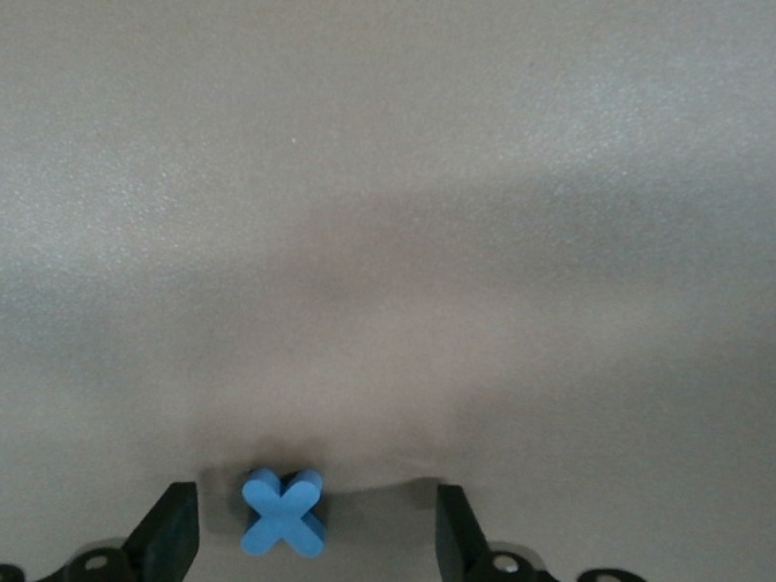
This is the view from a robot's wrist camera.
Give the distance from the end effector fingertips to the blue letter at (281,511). 0.7 inches
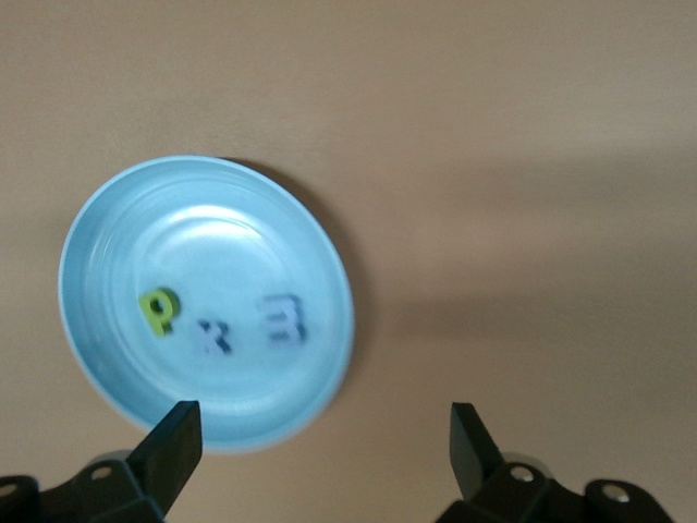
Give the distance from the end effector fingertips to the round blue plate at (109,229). 8.4 inches
